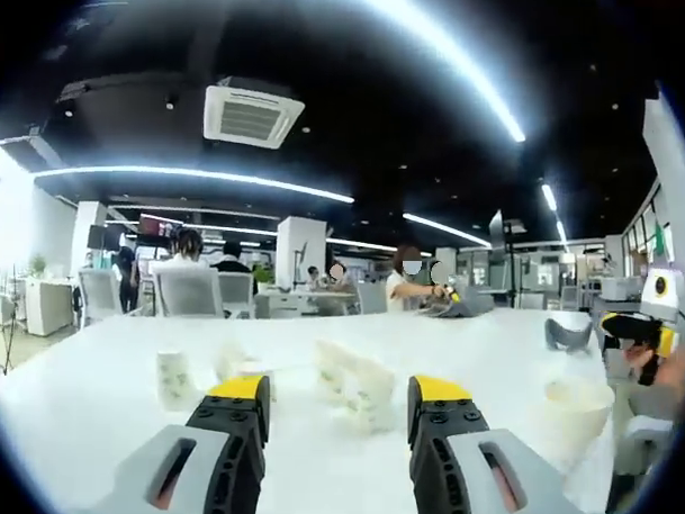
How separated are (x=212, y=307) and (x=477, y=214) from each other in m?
4.884

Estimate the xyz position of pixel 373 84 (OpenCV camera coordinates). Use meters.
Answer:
(0.283, -1.593, 1.767)

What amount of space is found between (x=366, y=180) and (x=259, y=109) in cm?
216.4

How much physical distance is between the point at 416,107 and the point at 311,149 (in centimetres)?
145.1

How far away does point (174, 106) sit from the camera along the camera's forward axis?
174.7 centimetres

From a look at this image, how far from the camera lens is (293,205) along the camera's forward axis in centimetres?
478.5

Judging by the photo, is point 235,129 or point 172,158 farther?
point 172,158

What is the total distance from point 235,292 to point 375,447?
1.950m

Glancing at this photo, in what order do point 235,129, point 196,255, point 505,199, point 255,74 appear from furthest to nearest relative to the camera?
point 505,199, point 235,129, point 255,74, point 196,255

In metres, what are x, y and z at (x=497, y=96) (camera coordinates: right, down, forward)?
(1.361, -1.458, 1.412)

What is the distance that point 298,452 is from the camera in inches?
7.33

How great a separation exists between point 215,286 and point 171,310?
0.312 metres

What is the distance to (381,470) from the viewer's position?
159 millimetres

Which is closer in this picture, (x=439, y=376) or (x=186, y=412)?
(x=186, y=412)

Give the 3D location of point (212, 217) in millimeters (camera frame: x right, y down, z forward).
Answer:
(-3273, -1026, 5309)

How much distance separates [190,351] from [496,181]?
162.32 inches

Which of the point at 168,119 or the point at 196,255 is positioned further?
the point at 168,119

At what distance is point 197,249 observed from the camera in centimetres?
117.1

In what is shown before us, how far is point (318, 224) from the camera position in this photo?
5464 mm

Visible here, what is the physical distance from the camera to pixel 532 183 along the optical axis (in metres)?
2.835

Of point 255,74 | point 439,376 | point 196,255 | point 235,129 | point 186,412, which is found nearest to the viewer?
point 186,412

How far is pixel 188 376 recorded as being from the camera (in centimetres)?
24.0

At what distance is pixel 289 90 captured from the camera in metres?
1.848
